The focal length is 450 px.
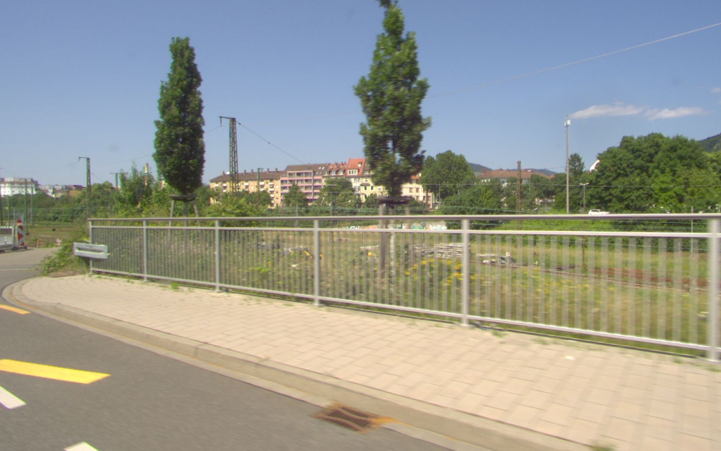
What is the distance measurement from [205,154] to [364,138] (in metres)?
6.60

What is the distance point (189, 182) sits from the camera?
42.0 feet

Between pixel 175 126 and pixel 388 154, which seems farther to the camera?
pixel 175 126

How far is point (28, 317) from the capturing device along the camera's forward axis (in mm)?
6997

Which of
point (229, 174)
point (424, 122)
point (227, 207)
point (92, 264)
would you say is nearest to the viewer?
point (424, 122)

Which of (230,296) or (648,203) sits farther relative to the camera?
(648,203)

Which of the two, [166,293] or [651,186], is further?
[651,186]

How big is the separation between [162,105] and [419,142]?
25.9 feet

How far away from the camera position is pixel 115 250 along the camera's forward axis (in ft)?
35.6

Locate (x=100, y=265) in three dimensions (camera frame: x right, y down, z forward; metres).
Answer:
(-6.31, 0.94, 11.43)

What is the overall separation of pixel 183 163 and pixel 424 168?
727 cm

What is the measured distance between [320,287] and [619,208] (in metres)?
82.2

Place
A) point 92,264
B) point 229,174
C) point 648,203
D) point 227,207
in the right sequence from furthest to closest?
point 648,203 → point 229,174 → point 227,207 → point 92,264

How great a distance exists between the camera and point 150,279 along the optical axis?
9.97 m

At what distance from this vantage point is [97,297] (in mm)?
7922

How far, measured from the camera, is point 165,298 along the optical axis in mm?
7708

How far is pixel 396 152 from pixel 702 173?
269ft

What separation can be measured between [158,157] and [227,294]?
6.15 meters

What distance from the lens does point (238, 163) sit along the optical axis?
42107mm

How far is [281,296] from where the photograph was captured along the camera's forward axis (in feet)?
26.0

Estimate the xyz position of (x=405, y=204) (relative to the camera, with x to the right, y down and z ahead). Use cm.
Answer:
(86, -39, 848)

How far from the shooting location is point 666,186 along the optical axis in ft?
231

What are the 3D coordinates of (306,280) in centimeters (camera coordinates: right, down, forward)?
(-83, 83, 714)
